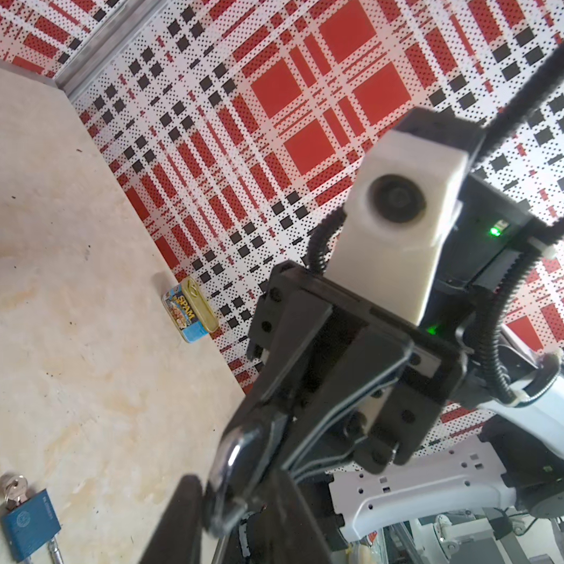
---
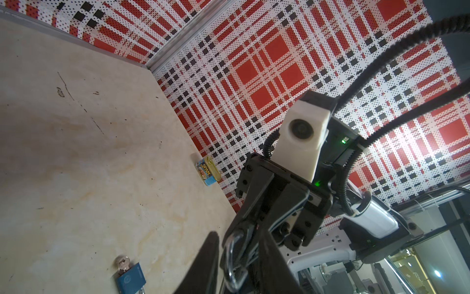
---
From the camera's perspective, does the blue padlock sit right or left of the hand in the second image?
Left.
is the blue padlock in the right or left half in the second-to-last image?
Left.
